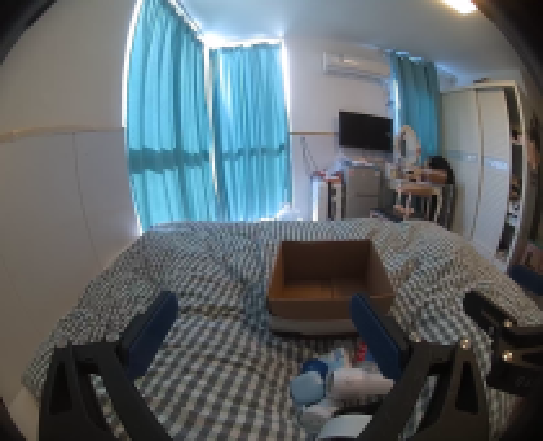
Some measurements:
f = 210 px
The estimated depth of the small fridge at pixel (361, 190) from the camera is two hundred three centimetres.
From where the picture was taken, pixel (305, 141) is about two hundred twenty-seven centimetres away.
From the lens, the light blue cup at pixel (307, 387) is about twenty-three centimetres away.
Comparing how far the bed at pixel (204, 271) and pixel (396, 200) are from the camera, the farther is pixel (396, 200).
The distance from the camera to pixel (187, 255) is fifty-four centimetres.
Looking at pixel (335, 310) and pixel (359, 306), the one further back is pixel (335, 310).
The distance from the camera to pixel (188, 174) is one hundred seventy-one centimetres.
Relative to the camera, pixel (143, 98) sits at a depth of ninety-four centimetres.
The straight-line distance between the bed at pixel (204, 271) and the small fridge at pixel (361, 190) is two hundred five centimetres.
